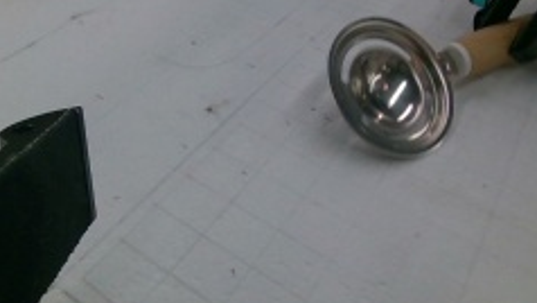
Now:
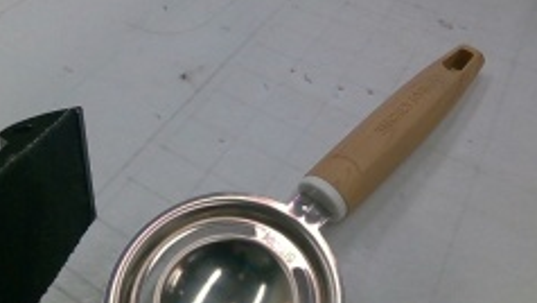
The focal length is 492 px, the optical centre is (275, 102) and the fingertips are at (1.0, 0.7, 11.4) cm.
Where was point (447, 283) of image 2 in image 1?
out of view
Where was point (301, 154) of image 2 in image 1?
[320, 190]
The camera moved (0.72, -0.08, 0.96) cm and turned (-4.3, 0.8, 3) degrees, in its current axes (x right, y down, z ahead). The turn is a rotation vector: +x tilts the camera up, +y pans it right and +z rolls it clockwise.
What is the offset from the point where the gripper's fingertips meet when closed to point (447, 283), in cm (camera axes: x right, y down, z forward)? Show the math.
Same point in image 1: out of view, so can't triangulate
Depth by eye ≈ 16.9 cm
Right of the camera = (x − centre x) × depth / focal length = (447 − 275) × 16.9 / 492 = 5.9 cm
Down from the camera = (y − centre y) × depth / focal length = (283 − 102) × 16.9 / 492 = 6.2 cm
From the fingertips = (right, down, depth) − fingertips = (5.9, 6.2, 16.9) − (1.0, 0.7, 11.4) = (4.9, 5.5, 5.5) cm
Between the fingers? no
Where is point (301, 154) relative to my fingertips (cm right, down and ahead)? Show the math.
Same point in image 1: (320, 190)
Lens distortion: small
Without the rotation = (320, 190) rotated by (4.3, -0.8, -3) degrees = (316, 150)
Disparity in x = 316 − 301 = 15 px
Pixels from centre = 316 − 275 = 41 px
Depth = (focal length × move right − pixels from centre × move ahead) / disparity = (492 × 0.72 − 41 × 0.96) / 15 = (354.24 − 39.36) / 15 = 314.88 / 15 = 21.0 cm
Right of the camera = (x − centre x) × depth / focal length = (301 − 275) × 21.0 / 492 = 1.1 cm
Down from the camera = (y − centre y) × depth / focal length = (154 − 102) × 21.0 / 492 = 2.2 cm
From the fingertips = (right, down, depth) − fingertips = (1.1, 2.2, 21.0) − (1.0, 0.7, 11.4) = (0.1, 1.5, 9.6) cm
Between the fingers? no
